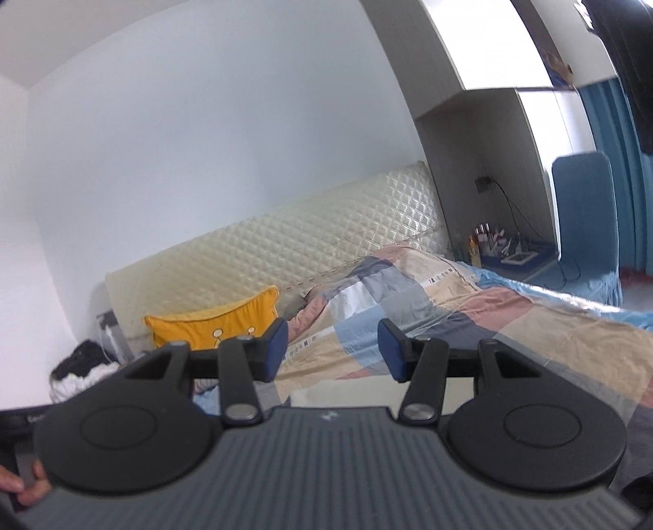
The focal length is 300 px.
### Which one is farther, camera-wise: the garment near 339,391 or point 97,306?
Point 97,306, I'd say.

### Of the two, point 523,40 and point 252,37, which one is farther back?
Point 252,37 sits farther back.

### Point 188,157 closer than point 556,337?
no

### Tell me how far into the scene point 382,177 sits, measured from the camera. Report lengths in m.
1.49 m.

### quick q: point 127,195 under 3.1 m from the cam?
yes

### How far do you reckon point 127,195 is from the garment near 339,391 (m)?
1.50 m

### What's the spatial distance between point 382,177 and point 97,306 (m)?
About 1.78 m, straight-line.

